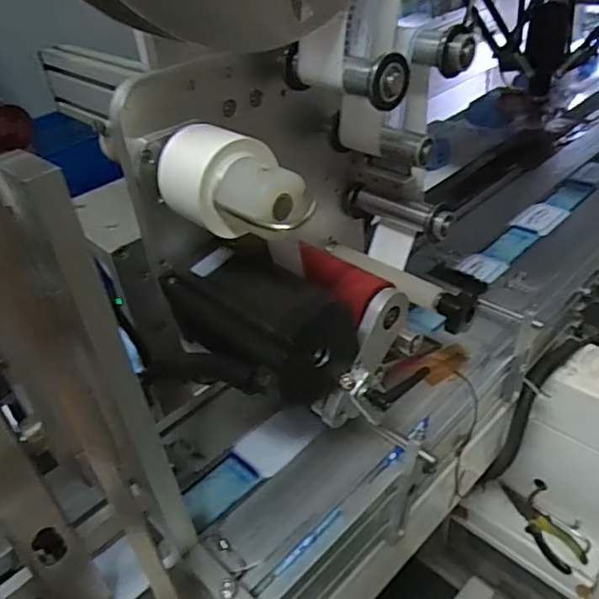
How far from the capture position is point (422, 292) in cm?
61.0

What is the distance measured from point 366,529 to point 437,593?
1.098 metres

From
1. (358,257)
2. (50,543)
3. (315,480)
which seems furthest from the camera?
(358,257)

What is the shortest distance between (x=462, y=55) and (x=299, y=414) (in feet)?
1.311

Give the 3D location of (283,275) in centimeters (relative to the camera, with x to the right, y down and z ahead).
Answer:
(-1.4, -2.1, 51.2)

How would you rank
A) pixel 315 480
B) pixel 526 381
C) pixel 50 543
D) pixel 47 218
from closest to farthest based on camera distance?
pixel 47 218 < pixel 50 543 < pixel 315 480 < pixel 526 381

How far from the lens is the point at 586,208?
3.150 feet

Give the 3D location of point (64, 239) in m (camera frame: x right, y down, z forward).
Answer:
(-0.130, -0.033, 0.323)

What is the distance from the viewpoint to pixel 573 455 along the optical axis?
33.57 inches

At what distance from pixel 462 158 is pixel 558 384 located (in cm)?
58.9

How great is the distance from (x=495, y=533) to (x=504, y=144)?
862 mm

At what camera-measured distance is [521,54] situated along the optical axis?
113.8 cm

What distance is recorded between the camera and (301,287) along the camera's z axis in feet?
1.585

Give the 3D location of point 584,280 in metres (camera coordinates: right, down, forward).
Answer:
(0.406, -0.027, 0.833)

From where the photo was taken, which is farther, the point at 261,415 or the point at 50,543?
the point at 261,415

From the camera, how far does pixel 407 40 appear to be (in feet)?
1.695

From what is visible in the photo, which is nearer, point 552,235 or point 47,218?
point 47,218

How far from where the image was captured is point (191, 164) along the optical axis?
0.443 m

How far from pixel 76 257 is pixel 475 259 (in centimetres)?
66.1

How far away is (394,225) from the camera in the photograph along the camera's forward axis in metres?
0.653

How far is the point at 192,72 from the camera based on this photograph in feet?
1.534

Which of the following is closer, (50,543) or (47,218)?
(47,218)

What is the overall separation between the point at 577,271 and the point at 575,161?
0.372 meters
